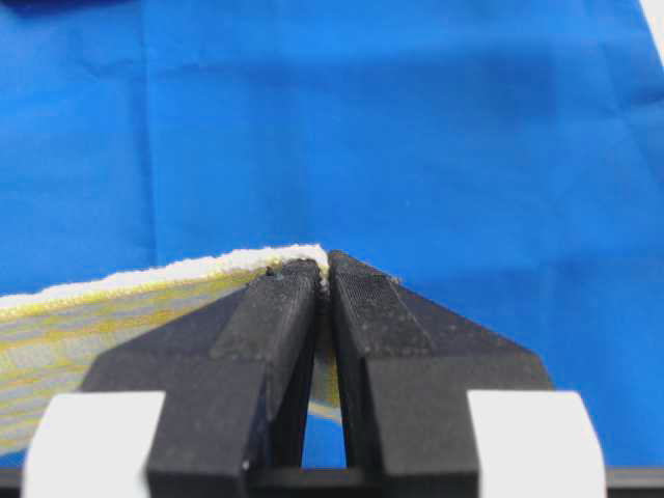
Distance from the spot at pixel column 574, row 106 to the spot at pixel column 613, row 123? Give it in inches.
1 in
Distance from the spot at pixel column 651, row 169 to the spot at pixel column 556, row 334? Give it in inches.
4 in
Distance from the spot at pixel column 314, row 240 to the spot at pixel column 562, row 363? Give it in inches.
5 in
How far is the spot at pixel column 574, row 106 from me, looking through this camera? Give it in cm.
37 cm
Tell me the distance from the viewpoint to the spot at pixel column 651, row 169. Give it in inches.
14 in
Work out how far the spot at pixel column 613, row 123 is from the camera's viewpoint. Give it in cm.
36 cm
